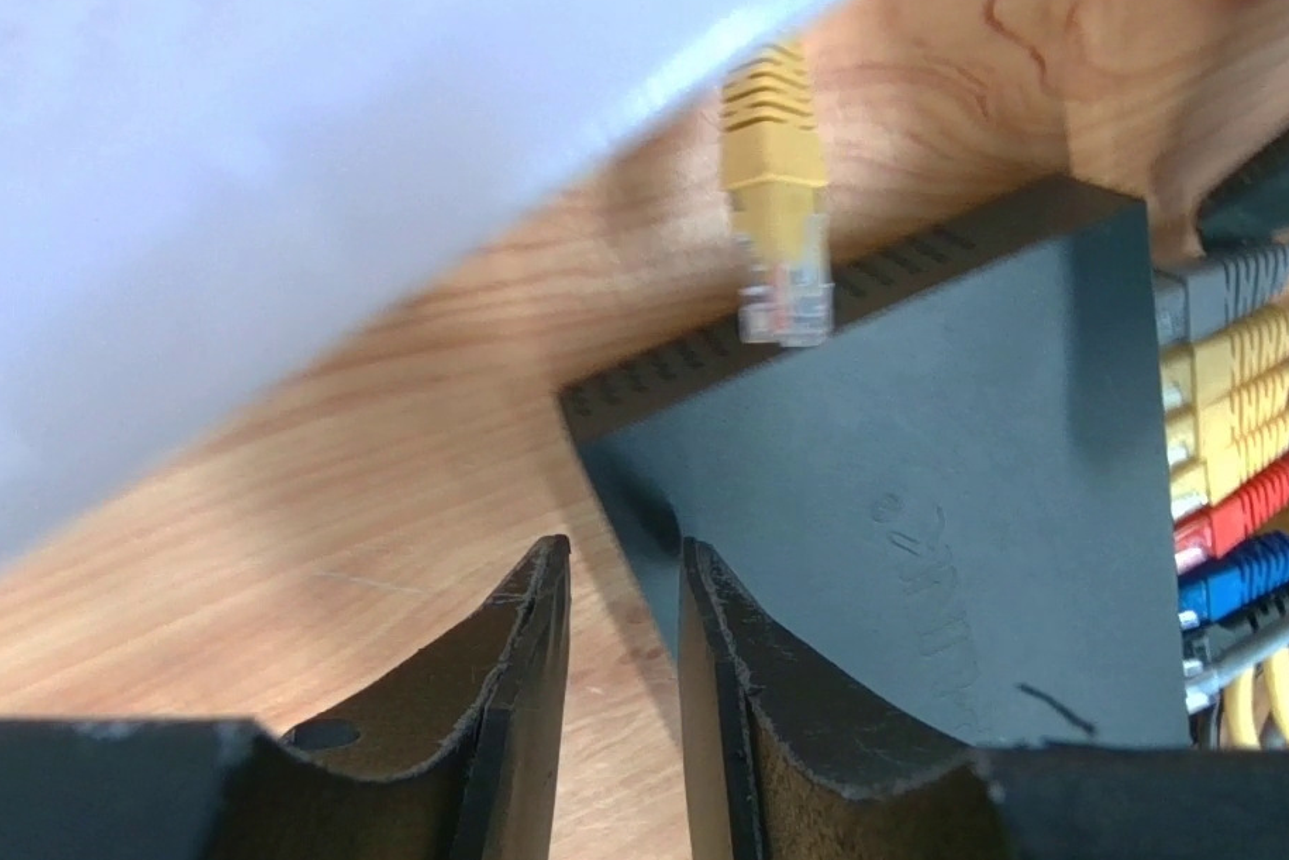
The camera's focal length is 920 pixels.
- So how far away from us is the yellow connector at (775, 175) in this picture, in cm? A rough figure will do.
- The camera is 13 centimeters from the yellow connector at (775, 175).
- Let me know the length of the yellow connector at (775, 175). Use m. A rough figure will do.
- About 0.04 meters, I think.
